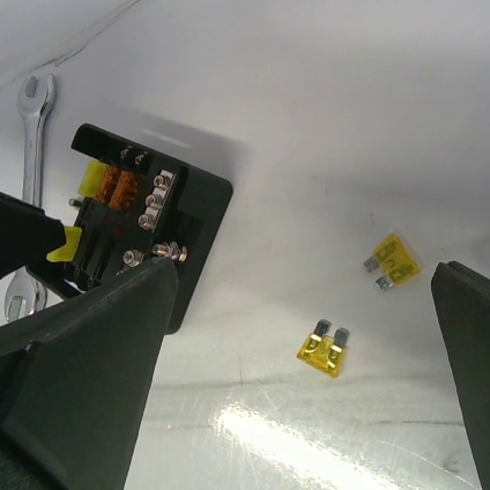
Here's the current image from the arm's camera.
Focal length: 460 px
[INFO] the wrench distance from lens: 27.8 centimeters.
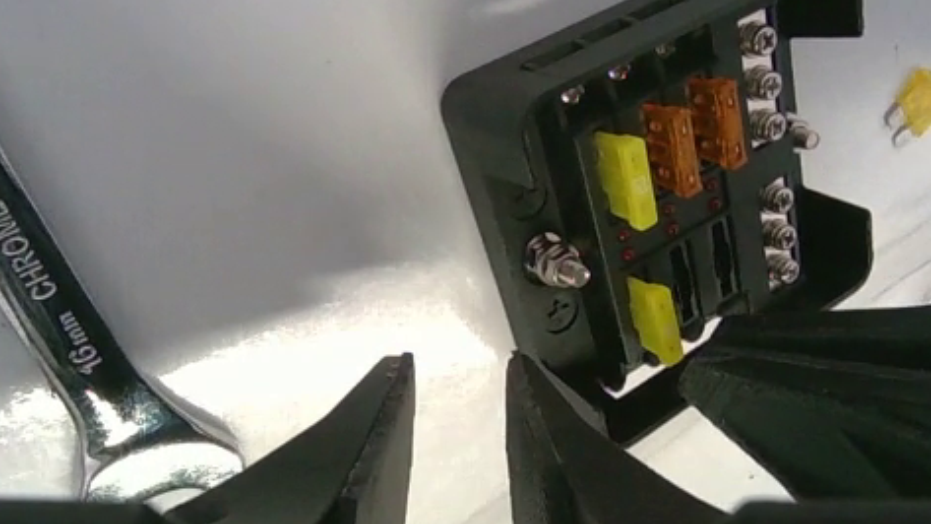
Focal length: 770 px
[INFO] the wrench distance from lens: 15.4 centimeters.
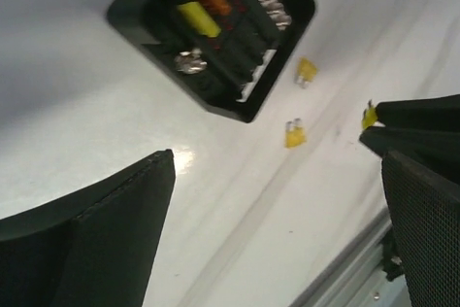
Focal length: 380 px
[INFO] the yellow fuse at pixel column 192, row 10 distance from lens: 16.7 centimeters.
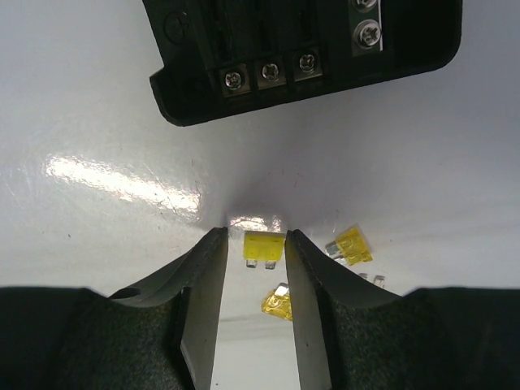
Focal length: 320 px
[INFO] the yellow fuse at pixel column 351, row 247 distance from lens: 15.6 centimeters.
